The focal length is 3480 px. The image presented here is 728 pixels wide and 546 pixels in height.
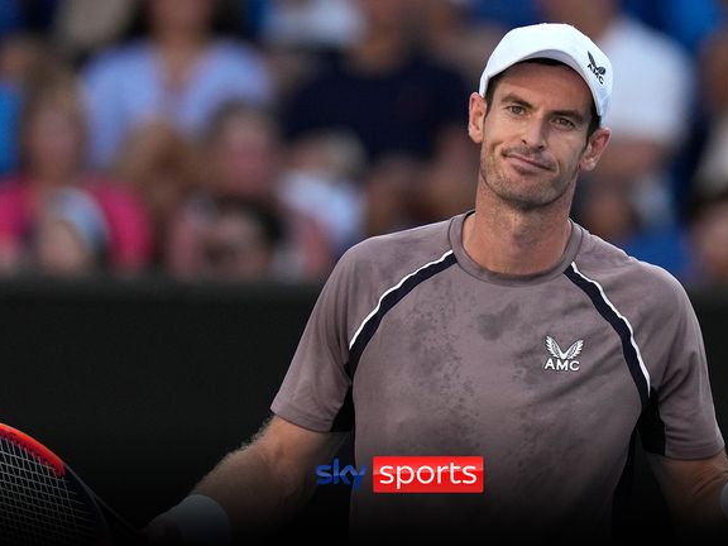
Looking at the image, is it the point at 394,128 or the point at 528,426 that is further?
the point at 394,128

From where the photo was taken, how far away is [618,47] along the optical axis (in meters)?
16.4

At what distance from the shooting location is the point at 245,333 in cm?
1298

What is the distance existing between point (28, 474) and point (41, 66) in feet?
28.0

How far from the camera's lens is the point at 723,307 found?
1292 centimetres

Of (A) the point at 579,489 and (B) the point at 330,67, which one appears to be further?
(B) the point at 330,67

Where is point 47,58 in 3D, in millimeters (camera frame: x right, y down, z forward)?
(-1524, -1031, 16751)

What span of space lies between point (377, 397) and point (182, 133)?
8.54 m

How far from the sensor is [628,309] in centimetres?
786

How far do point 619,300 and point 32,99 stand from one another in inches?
342

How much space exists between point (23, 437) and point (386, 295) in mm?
895

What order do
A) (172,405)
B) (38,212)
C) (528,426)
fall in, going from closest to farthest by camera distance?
(528,426), (172,405), (38,212)

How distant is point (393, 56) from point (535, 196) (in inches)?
350

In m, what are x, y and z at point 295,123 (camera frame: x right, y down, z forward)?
(-0.32, -0.71, 16.38)

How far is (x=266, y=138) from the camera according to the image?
15.9m

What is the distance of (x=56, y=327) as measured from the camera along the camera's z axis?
42.6ft

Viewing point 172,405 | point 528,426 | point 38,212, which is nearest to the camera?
point 528,426

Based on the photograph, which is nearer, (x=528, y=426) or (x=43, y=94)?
(x=528, y=426)

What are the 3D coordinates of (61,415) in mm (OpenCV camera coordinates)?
(-1114, 523, 12801)

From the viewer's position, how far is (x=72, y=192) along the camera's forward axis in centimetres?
1570

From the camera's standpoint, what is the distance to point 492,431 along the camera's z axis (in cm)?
770

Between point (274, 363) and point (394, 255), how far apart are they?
4.92m

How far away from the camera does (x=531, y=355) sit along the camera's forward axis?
7754 millimetres
